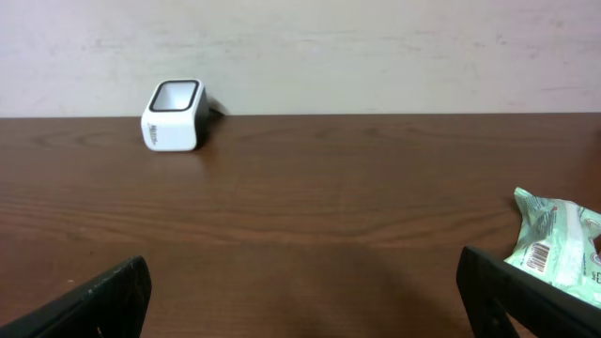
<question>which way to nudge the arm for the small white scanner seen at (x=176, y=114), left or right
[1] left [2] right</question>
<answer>1</answer>
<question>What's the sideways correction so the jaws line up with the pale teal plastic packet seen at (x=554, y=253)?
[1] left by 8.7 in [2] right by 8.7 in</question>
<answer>2</answer>
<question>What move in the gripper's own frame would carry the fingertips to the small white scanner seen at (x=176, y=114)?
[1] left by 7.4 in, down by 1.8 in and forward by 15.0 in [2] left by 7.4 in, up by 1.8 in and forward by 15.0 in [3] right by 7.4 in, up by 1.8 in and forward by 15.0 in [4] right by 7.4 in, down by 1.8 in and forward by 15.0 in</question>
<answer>1</answer>
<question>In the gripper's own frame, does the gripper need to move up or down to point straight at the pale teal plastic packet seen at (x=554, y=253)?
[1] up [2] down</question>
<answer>2</answer>
